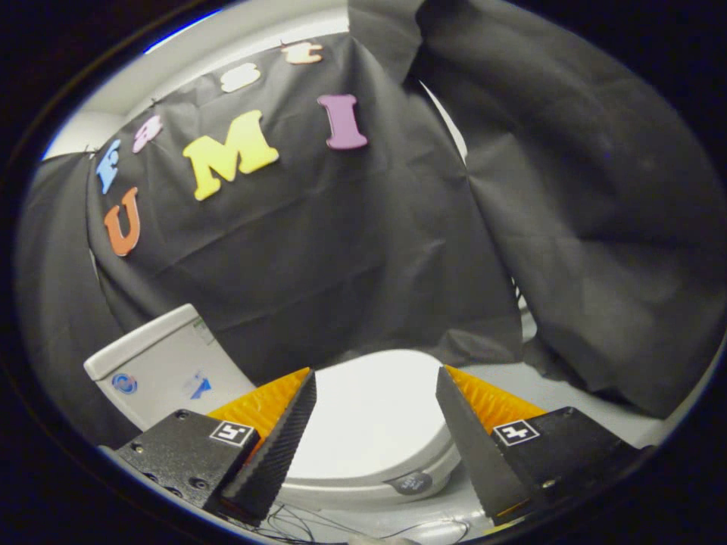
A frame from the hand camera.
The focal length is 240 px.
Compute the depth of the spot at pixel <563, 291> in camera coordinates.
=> About 46.8 centimeters.
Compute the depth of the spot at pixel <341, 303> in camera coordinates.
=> About 103.6 centimeters.
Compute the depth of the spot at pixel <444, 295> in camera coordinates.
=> About 100.4 centimeters.
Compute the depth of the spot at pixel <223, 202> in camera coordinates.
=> About 86.9 centimeters.
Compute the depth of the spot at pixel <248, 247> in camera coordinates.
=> About 93.0 centimeters.
